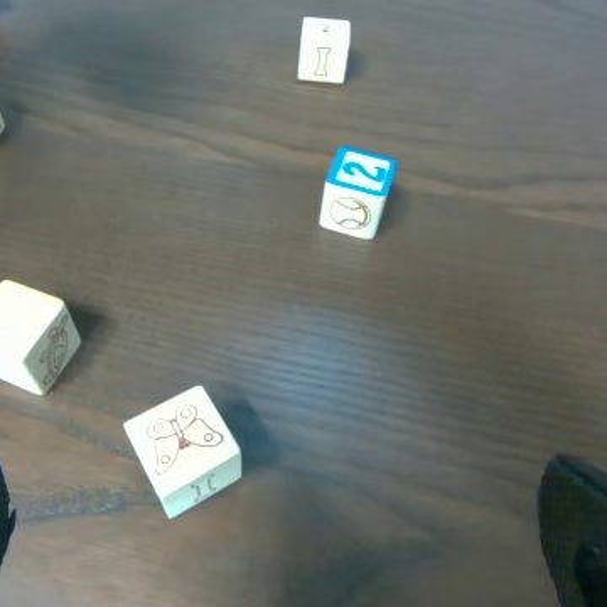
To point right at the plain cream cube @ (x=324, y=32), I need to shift 3.5 centimetres to the right and 8.2 centimetres up.
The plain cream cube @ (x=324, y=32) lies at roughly 33.9 centimetres from the camera.
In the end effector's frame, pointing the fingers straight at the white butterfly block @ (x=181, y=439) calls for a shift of 2.8 centimetres to the left and 4.7 centimetres down.
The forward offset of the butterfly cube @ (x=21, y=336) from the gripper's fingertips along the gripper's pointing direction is 10.6 centimetres.
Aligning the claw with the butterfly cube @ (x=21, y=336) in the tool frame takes 9.1 centimetres to the left and 2.4 centimetres down.
